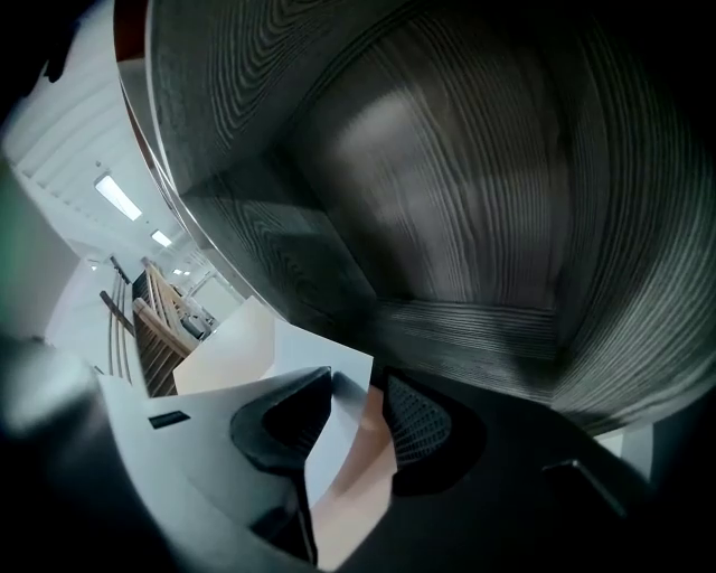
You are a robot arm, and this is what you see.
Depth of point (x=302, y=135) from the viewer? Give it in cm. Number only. 14.0
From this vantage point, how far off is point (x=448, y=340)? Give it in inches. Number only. 6.8
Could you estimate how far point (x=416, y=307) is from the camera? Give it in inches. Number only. 9.1
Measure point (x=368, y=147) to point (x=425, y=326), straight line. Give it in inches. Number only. 8.1
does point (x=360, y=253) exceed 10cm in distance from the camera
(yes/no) Yes.
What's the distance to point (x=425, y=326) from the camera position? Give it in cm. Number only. 20.2
